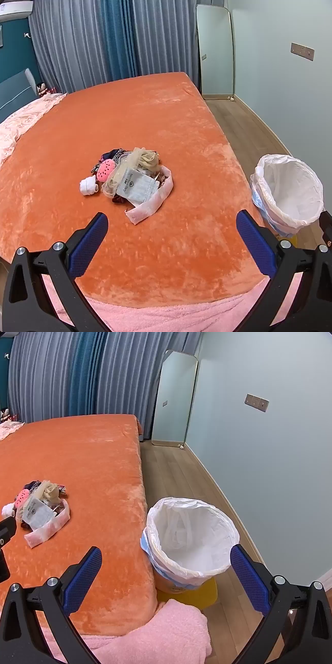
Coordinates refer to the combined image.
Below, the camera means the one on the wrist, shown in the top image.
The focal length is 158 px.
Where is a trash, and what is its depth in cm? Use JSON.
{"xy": [129, 179], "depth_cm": 38.5}
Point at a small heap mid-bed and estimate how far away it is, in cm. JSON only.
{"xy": [145, 115], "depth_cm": 75.4}
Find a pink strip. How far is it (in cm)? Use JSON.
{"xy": [150, 207], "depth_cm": 36.6}
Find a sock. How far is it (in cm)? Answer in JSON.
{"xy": [88, 186], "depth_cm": 41.0}
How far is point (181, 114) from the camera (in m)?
0.727
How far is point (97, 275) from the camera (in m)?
0.259
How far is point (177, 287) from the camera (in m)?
0.246
